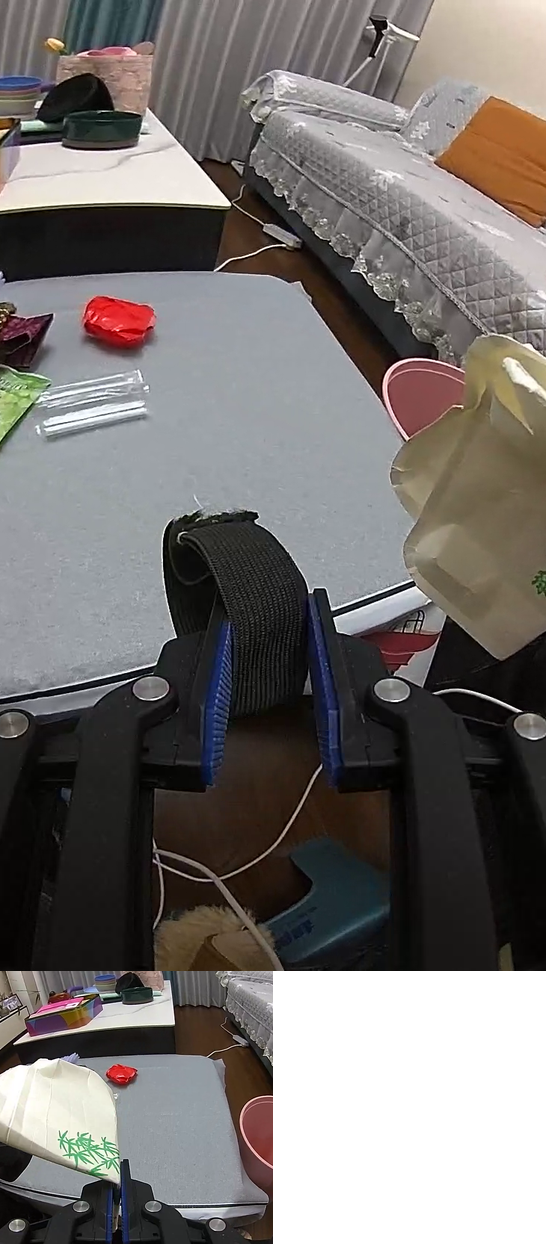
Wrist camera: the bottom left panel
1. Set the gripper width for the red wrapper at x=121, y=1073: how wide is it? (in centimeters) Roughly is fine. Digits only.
8
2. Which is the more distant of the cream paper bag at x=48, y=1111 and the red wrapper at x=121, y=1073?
red wrapper
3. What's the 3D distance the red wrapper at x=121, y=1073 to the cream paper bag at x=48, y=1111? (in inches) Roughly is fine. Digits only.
17
